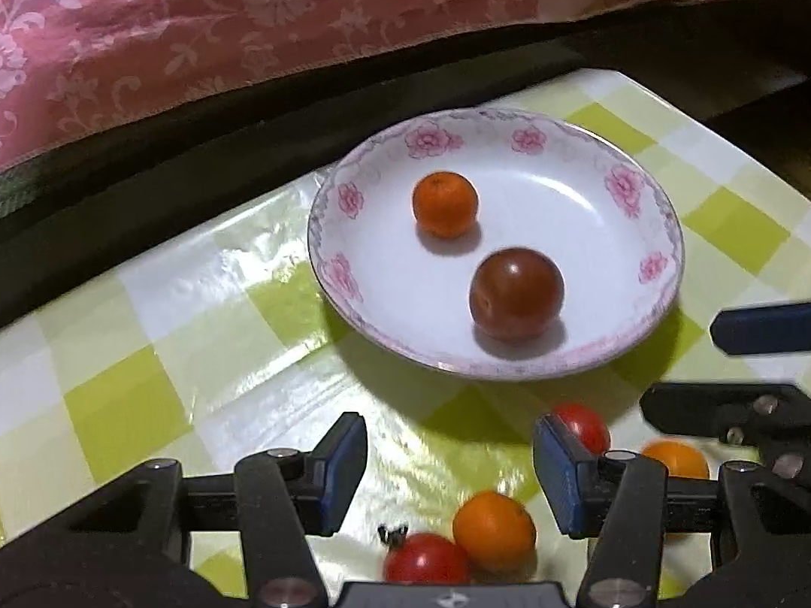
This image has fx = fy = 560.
The direction the white plate at (561, 193) must move sideways to be horizontally centred in the image is left.
The white plate at (561, 193) reaches the orange at (444, 196) after moving, by the camera's directions, 0.066 meters left, 0.009 meters down and 0.038 meters back.
The move from the dark red round fruit at (515, 298) to the orange at (444, 196) in camera left/right, up/down and forward/back is 0.030 meters left, 0.051 meters up and 0.047 meters forward.
